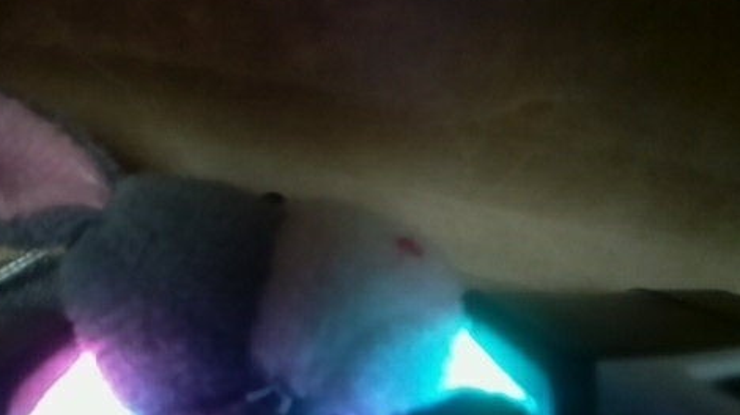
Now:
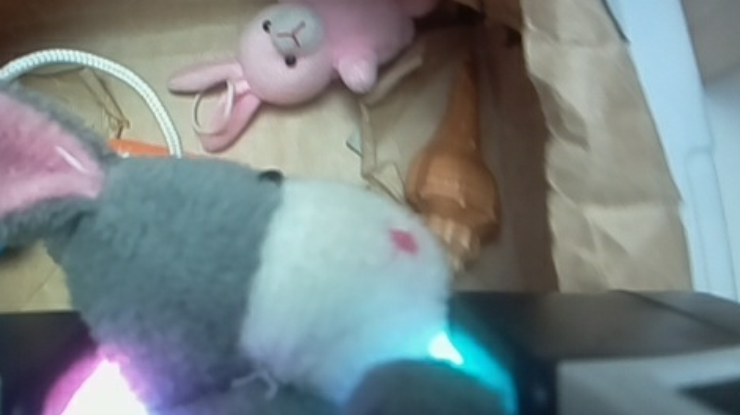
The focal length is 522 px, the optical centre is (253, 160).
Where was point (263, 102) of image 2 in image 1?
out of view
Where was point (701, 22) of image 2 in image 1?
out of view
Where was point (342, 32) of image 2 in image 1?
out of view
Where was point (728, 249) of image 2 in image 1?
out of view
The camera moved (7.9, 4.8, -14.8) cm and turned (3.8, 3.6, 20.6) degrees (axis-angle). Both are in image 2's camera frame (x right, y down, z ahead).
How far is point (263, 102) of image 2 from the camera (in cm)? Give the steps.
Match in image 1: out of view, so can't triangulate
Estimated depth ≈ 20.9 cm
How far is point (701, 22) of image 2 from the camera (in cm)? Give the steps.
Match in image 1: out of view, so can't triangulate
Estimated depth ≈ 17.6 cm
